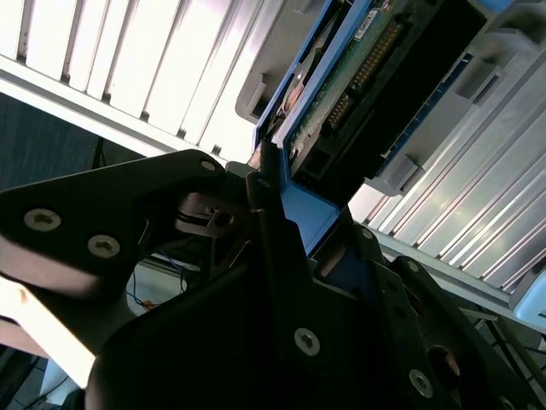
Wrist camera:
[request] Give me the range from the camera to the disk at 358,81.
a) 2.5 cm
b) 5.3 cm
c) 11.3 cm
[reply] c
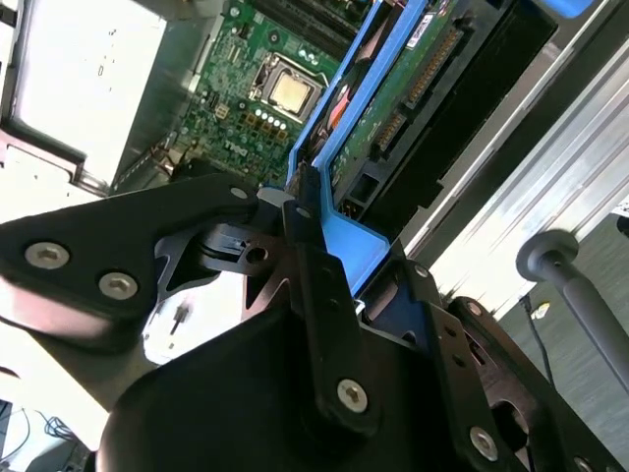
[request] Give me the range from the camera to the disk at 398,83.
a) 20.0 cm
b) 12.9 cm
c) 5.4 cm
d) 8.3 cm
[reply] b
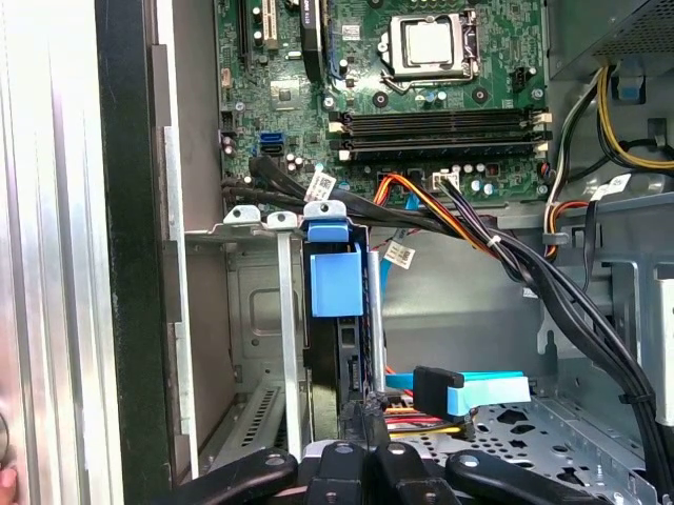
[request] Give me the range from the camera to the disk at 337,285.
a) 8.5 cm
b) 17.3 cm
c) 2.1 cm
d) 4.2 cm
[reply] b
